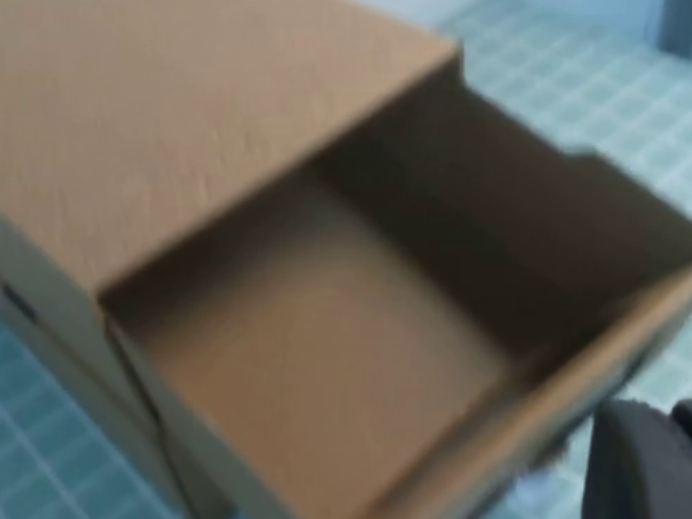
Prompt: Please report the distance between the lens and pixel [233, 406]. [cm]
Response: 56.1

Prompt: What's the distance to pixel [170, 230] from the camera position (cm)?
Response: 44.0

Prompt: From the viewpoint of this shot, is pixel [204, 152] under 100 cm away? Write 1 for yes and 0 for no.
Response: 1

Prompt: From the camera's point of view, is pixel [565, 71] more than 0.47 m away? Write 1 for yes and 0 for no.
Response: 1

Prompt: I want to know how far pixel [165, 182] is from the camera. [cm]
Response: 46.9

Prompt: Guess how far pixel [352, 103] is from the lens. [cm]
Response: 49.4

